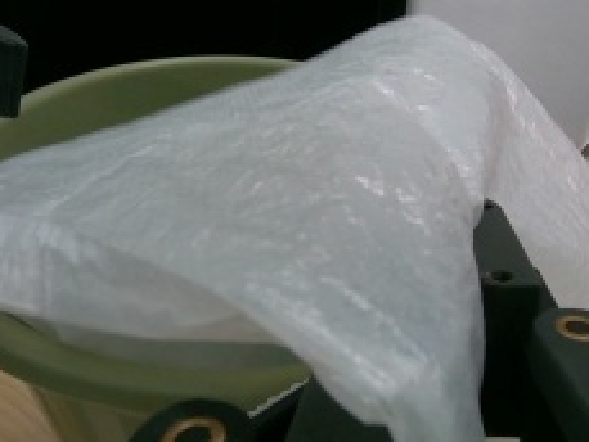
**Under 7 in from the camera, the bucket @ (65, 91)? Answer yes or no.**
No

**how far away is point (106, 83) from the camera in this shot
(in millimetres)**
286 mm

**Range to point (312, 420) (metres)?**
0.059 m

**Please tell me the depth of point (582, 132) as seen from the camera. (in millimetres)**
1688 mm

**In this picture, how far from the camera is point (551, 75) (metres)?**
1.666 m

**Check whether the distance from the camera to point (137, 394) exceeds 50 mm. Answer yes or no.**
Yes

